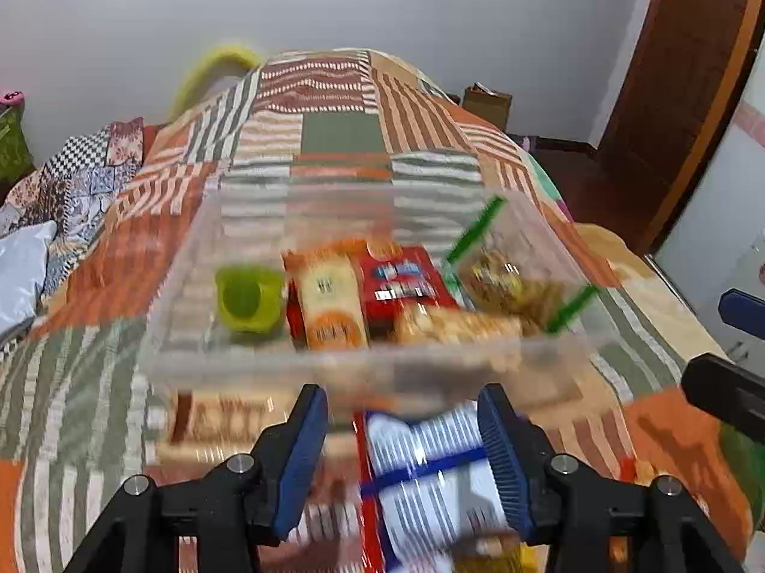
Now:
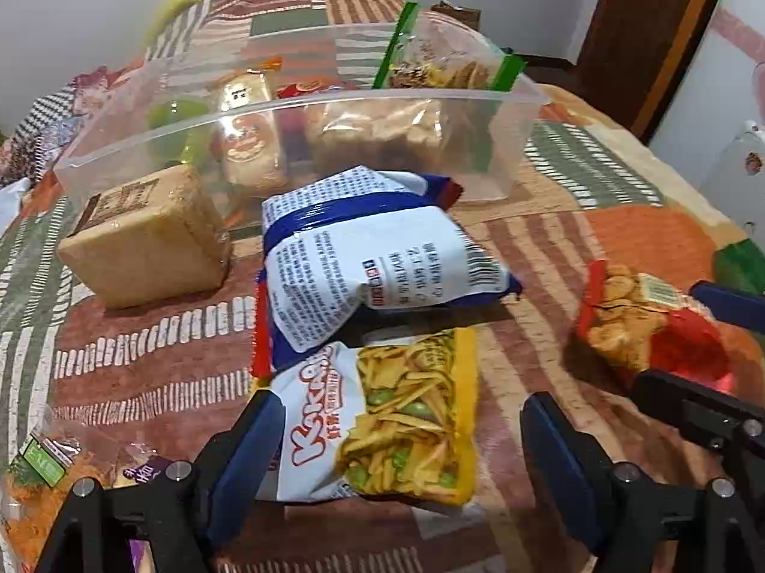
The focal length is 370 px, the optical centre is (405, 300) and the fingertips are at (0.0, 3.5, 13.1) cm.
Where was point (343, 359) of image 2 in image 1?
[441, 566]
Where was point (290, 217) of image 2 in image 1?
[401, 462]
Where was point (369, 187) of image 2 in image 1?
[468, 436]
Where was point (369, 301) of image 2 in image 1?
[468, 534]
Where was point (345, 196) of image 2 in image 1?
[449, 447]
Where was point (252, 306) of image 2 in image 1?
[355, 516]
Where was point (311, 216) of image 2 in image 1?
[421, 464]
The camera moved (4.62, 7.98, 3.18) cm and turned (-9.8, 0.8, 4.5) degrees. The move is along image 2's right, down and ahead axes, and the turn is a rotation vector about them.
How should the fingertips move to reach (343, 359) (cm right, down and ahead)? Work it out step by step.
In image 1: (441, 566)
Lens distortion: too large to triangulate
Depth by eye ≈ 12.8 cm
Right of the camera = (x - centre x) × depth / focal length = (343 - 405) × 12.8 / 370 = -2.1 cm
Down from the camera = (y - centre y) × depth / focal length = (359 - 300) × 12.8 / 370 = 2.0 cm
From the fingertips = (right, down, depth) - fingertips = (-2.1, 2.0, 12.8) - (0.0, 3.5, 13.1) = (-2.1, -1.5, -0.3) cm
Would closing now pinch that exact spot? maybe
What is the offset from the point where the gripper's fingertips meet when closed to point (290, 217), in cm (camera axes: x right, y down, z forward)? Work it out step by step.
In image 1: (401, 462)
Lens distortion: too large to triangulate
Depth by eye ≈ 13.5 cm
Right of the camera ≈ -4.4 cm
Down from the camera ≈ -3.2 cm
From the fingertips = (right, down, depth) - fingertips = (-4.4, -3.2, 13.5) - (0.0, 3.5, 13.1) = (-4.4, -6.7, 0.4) cm
Would closing now pinch that exact spot? no
